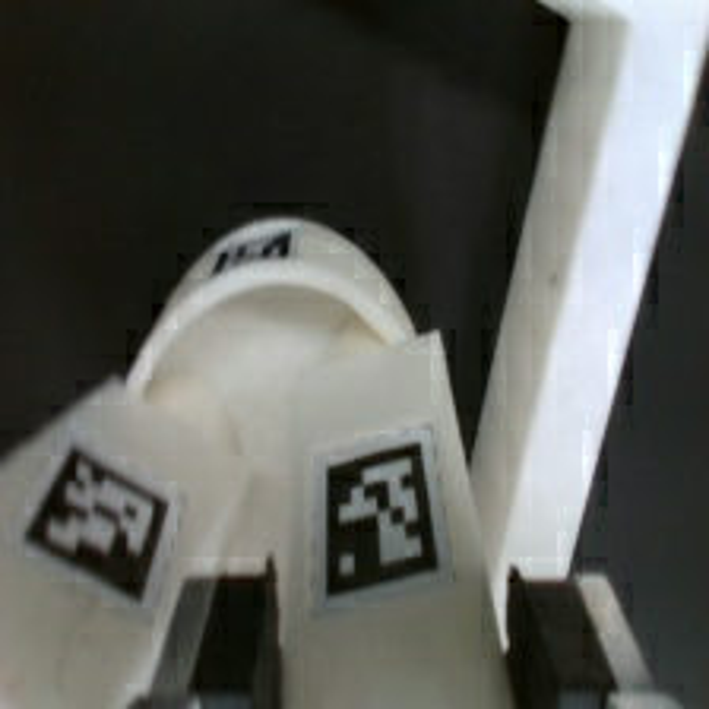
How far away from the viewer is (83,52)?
5.29 inches

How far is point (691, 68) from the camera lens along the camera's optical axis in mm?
118

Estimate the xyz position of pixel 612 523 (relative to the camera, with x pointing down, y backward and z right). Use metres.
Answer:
(0.035, -0.176, 0.089)

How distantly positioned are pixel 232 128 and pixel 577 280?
95mm

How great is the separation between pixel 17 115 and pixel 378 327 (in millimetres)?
103

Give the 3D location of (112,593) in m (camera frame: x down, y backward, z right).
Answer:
(0.025, -0.090, -0.044)

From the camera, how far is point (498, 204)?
152 mm

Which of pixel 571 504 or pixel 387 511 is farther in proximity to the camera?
pixel 571 504

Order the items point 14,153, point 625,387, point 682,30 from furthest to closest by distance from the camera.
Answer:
point 625,387 > point 14,153 > point 682,30

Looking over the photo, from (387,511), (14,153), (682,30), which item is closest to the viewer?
(387,511)

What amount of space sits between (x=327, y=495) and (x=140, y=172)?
0.295 ft

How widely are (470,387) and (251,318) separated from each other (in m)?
0.070

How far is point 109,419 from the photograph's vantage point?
0.116 m

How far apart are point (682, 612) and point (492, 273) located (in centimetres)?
10.8

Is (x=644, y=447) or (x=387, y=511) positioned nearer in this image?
(x=387, y=511)

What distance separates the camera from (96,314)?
0.484 feet

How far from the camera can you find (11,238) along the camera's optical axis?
14.2cm

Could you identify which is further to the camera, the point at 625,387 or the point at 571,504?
the point at 625,387

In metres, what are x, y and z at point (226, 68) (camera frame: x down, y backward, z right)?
(-0.044, -0.138, -0.037)

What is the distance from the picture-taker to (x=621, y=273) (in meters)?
0.126

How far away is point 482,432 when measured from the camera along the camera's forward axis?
0.160m

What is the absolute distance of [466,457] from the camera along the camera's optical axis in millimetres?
167
